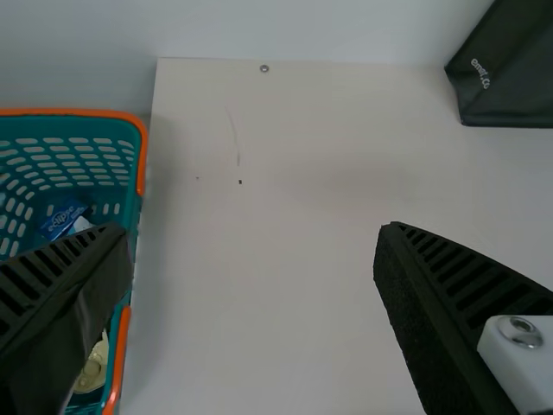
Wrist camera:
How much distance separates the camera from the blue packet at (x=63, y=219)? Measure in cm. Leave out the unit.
53.5

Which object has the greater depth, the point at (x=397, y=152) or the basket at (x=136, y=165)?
point at (x=397, y=152)

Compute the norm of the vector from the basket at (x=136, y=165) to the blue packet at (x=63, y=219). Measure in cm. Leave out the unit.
24.2

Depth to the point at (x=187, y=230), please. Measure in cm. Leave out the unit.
42.8

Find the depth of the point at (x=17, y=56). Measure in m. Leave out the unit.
0.516

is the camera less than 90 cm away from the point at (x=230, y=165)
yes

